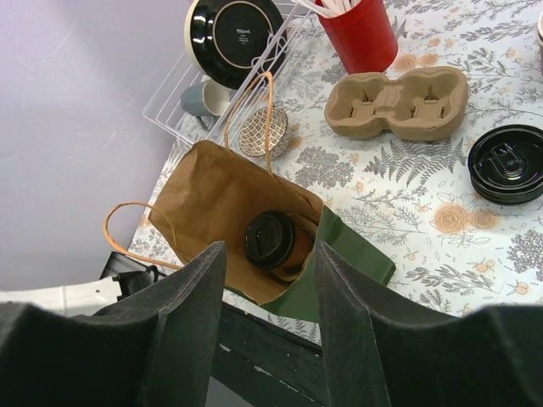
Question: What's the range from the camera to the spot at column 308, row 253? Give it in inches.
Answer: around 20.4 in

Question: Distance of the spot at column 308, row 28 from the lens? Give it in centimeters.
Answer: around 79.9 cm

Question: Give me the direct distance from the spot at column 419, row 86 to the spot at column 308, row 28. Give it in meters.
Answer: around 0.399 m

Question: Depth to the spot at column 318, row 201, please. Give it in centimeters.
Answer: around 30.0 cm

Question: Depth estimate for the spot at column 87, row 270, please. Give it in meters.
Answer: around 0.859 m

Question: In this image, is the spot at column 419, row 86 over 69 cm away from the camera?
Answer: no

